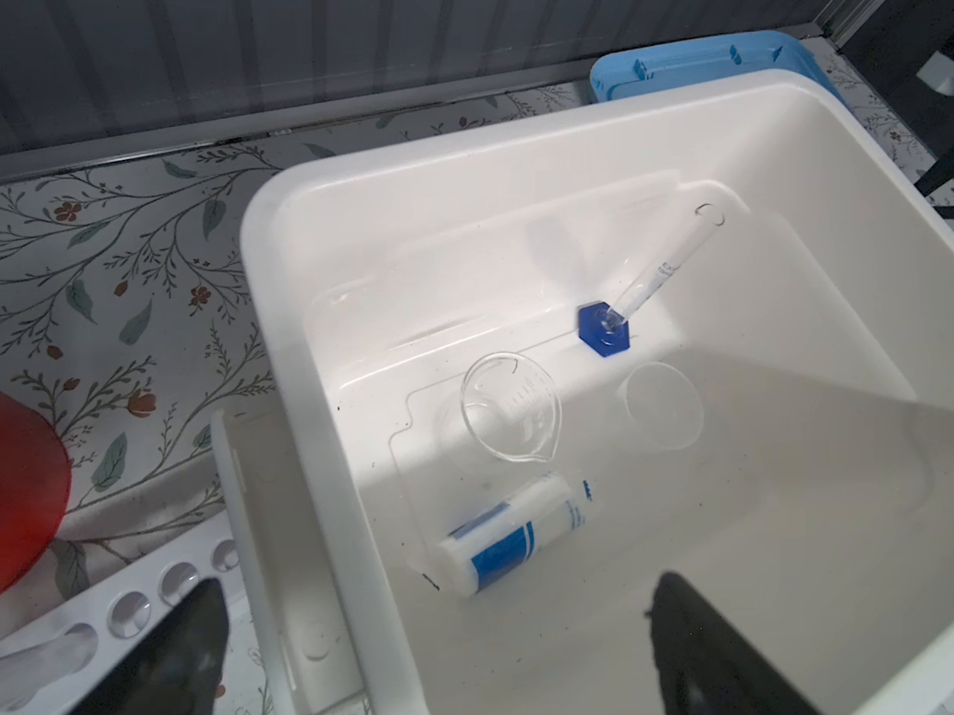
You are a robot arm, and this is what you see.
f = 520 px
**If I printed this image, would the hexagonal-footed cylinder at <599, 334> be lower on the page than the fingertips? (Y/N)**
N

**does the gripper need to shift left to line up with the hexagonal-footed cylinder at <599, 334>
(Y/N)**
N

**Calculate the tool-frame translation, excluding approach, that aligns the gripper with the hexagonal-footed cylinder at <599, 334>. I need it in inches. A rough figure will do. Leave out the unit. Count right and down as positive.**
5, 4

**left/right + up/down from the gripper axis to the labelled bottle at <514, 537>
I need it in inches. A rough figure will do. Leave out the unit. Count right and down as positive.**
2, 6

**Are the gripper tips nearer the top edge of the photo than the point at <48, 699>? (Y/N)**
Y

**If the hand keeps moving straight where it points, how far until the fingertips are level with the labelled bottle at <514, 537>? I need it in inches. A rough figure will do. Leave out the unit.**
6

